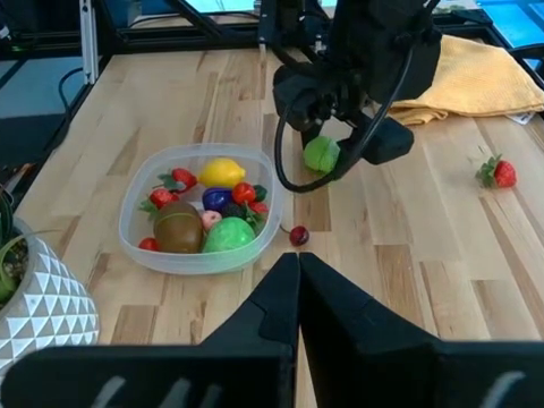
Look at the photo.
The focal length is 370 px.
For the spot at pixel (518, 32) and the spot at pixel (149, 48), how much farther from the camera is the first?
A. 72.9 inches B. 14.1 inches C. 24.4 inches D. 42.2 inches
A. 72.9 inches
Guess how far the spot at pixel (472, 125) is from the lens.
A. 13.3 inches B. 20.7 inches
B. 20.7 inches
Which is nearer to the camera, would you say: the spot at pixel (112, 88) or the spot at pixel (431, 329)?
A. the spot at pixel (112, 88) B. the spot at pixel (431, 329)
B. the spot at pixel (431, 329)
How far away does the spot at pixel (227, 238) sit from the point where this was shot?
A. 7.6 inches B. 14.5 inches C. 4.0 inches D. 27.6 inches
B. 14.5 inches
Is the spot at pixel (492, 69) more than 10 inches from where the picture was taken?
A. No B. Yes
B. Yes
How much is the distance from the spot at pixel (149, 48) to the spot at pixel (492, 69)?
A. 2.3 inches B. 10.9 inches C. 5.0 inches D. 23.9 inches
D. 23.9 inches
